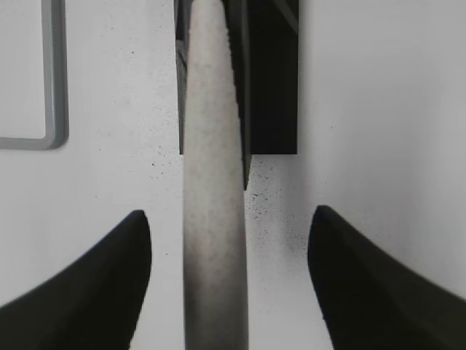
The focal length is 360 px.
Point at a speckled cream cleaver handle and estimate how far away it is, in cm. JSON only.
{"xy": [214, 238], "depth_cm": 10.0}
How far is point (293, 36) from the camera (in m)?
0.223
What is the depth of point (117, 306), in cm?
9.0
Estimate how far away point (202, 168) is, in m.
0.100
